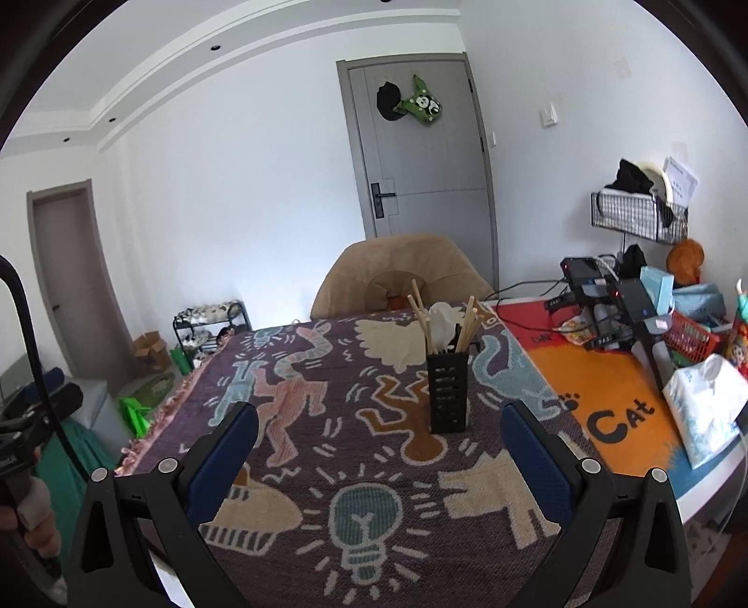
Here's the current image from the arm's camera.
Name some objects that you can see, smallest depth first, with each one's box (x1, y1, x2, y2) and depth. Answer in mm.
- black utensil holder: [426, 352, 468, 434], 309 mm
- brown chair: [310, 234, 493, 320], 912 mm
- black cap: [377, 81, 404, 121], 1389 mm
- cardboard box: [133, 331, 172, 372], 2064 mm

